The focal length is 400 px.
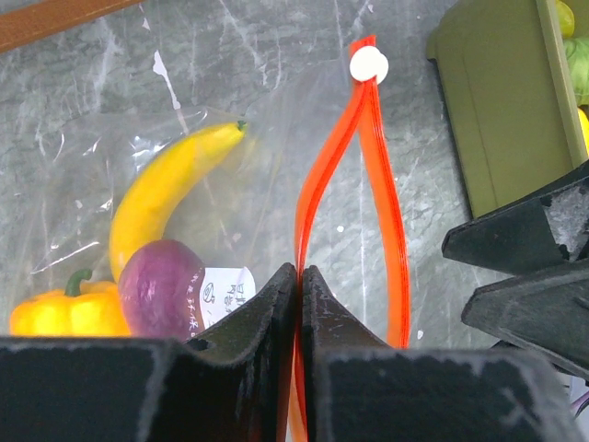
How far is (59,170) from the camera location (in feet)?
1.020

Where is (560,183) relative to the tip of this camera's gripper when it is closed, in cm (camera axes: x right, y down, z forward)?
(12.1, -3.6, 2.6)

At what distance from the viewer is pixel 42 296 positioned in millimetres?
253

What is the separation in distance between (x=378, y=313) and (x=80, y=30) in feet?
1.244

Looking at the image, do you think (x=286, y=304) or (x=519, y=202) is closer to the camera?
(x=286, y=304)

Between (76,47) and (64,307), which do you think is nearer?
(64,307)

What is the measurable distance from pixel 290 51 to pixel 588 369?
37.6 cm

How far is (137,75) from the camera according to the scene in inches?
13.46

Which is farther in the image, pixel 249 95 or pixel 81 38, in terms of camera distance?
pixel 249 95

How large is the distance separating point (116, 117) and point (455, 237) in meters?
0.281

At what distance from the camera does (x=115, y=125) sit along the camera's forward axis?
331 mm

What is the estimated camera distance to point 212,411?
0.047m

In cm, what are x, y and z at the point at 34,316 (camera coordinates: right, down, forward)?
(-15.5, 5.7, 24.3)

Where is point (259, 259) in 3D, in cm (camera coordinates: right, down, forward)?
(-3.2, 3.6, 37.5)

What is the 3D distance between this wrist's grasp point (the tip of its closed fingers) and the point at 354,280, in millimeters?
279

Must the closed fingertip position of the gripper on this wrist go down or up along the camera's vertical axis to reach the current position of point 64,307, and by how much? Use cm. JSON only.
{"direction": "down", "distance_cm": 3.4}

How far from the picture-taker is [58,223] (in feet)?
1.010

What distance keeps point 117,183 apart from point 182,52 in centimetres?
13.3

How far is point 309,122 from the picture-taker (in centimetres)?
41.1

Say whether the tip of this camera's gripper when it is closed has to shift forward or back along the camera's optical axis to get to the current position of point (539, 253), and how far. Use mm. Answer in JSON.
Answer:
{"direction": "forward", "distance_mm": 32}

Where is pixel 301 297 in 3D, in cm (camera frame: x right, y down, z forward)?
(0.2, 2.3, 11.8)

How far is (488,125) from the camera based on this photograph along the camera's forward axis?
427 mm

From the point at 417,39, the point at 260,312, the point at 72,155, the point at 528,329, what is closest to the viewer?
the point at 260,312

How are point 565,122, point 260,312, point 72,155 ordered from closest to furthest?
point 260,312, point 72,155, point 565,122

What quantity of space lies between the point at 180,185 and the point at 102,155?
0.085 metres

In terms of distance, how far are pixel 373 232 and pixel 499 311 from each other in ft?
0.999

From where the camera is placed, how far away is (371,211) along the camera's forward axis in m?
0.435
